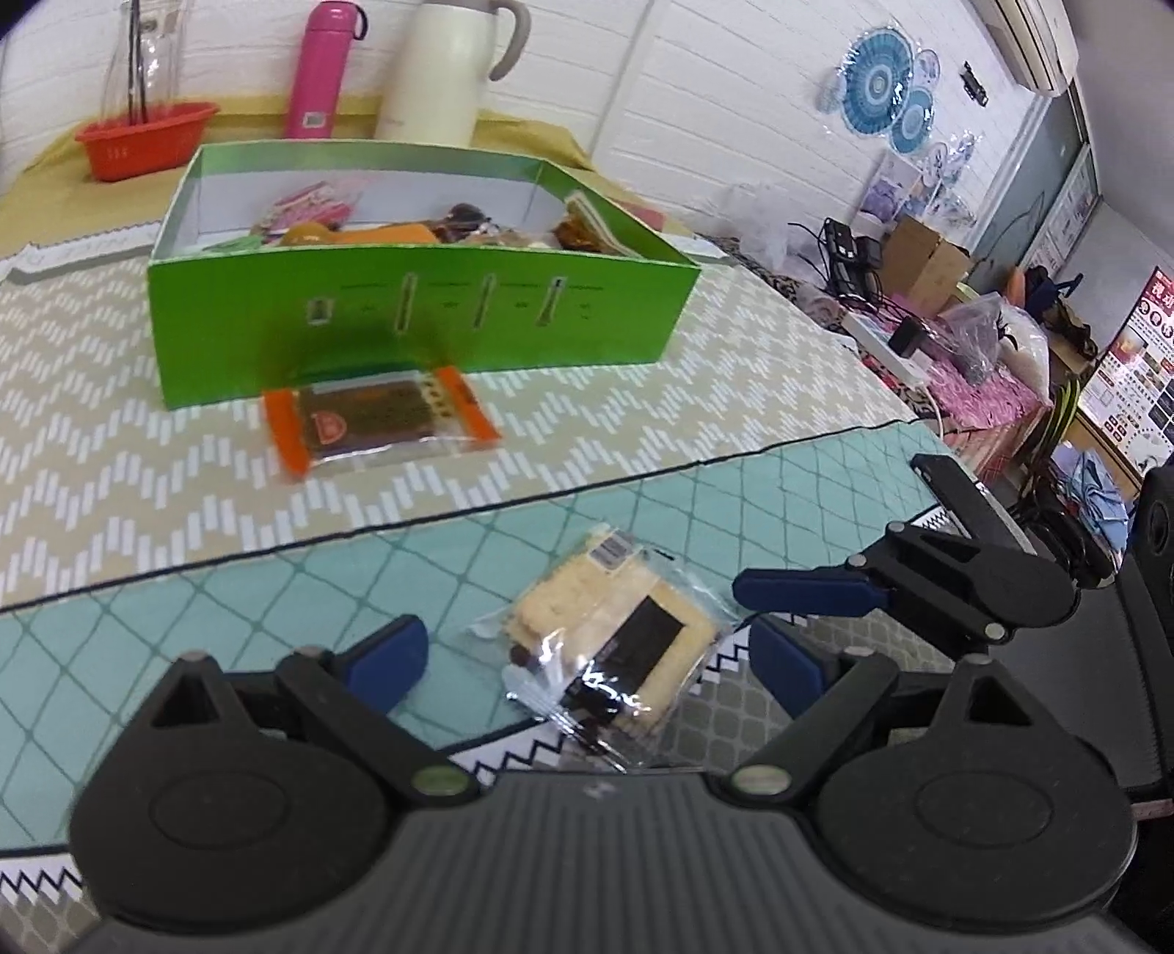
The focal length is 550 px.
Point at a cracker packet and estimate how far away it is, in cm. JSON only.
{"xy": [617, 630], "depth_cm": 17.1}
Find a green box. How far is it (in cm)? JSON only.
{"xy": [242, 323], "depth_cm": 17.3}
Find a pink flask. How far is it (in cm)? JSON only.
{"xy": [312, 84], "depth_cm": 44.2}
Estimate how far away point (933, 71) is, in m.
0.948
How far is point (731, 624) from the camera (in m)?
0.206
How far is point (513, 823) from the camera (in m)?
0.050
